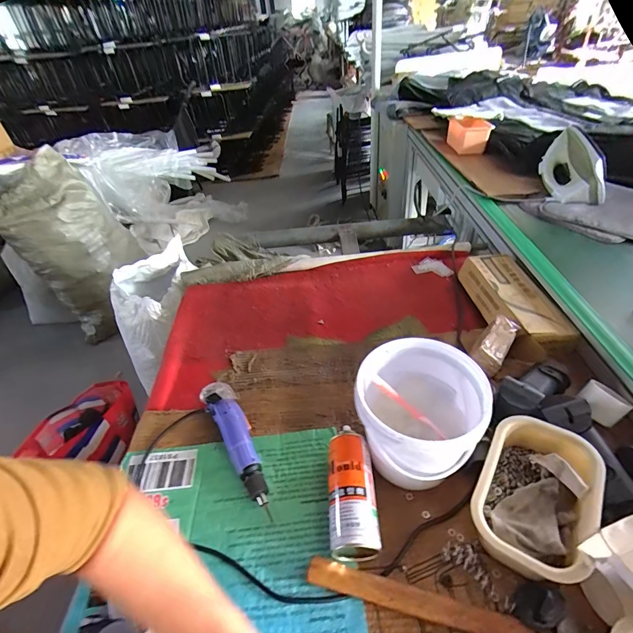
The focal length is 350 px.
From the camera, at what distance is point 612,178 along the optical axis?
1.096 m

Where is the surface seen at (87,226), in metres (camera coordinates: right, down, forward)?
(-1.147, -0.449, 1.759)

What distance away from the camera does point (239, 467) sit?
0.569 metres

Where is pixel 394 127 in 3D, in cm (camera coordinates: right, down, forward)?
(45.0, -108.9, 202.8)

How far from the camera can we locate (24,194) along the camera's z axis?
1614mm

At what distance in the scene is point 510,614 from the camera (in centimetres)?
41.9

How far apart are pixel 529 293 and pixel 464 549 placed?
0.566 meters

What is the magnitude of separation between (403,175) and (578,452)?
2110mm

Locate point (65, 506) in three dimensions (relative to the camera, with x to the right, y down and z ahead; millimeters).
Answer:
(-183, 138, 256)

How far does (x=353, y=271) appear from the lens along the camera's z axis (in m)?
1.031

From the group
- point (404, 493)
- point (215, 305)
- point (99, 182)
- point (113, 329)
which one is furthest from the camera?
point (99, 182)

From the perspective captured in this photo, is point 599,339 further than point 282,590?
Yes

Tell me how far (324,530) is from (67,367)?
2.156 meters

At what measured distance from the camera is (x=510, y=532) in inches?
17.36

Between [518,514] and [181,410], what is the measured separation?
1.944 feet

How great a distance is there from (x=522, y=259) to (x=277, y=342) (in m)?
0.660

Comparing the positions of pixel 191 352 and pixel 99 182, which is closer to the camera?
pixel 191 352

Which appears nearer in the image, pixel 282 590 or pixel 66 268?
pixel 282 590

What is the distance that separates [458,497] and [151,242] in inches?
104.27

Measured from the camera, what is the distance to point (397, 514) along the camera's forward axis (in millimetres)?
529

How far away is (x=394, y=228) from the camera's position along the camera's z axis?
4.046 ft

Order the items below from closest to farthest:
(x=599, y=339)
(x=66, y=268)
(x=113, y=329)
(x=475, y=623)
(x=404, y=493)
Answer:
(x=475, y=623) < (x=404, y=493) < (x=599, y=339) < (x=66, y=268) < (x=113, y=329)

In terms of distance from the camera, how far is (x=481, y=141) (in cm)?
139.3
